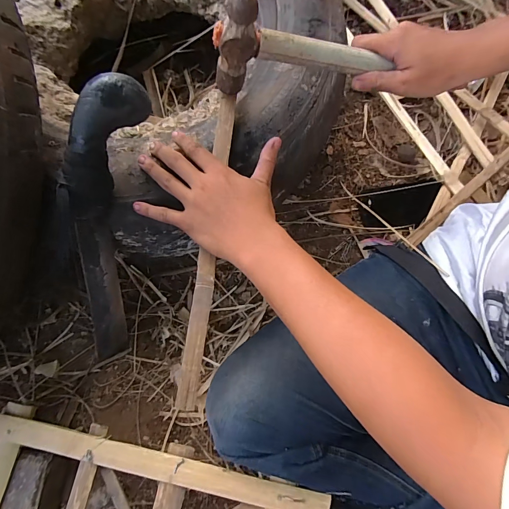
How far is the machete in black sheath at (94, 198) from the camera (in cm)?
38.6
